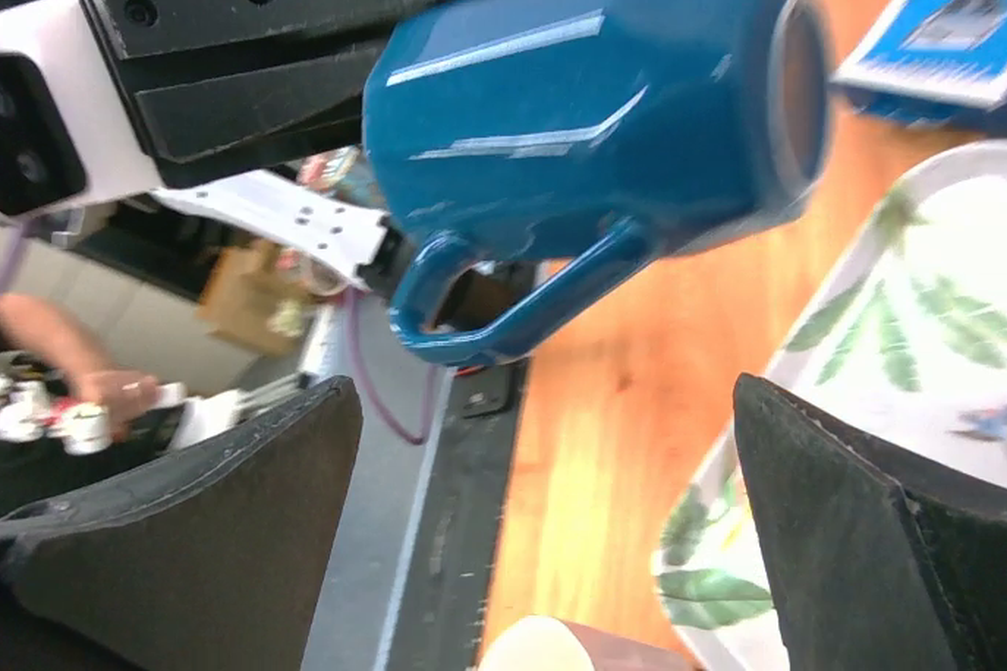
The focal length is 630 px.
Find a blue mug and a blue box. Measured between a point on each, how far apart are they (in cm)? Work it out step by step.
Blue mug: at (598, 110), depth ≈ 13.5 cm
Blue box: at (982, 34), depth ≈ 33.7 cm
Gap across the image ≈ 24.9 cm
Depth gap = 33.7 - 13.5 = 20.2 cm
Straight-line distance = √(gap across the image² + depth gap²) = √(24.9² + 20.2²) = 32.1 cm
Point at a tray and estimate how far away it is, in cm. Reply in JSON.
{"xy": [982, 342], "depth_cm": 29.6}
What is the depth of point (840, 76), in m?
0.395
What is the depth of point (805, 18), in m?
0.131
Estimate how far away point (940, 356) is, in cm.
30.7
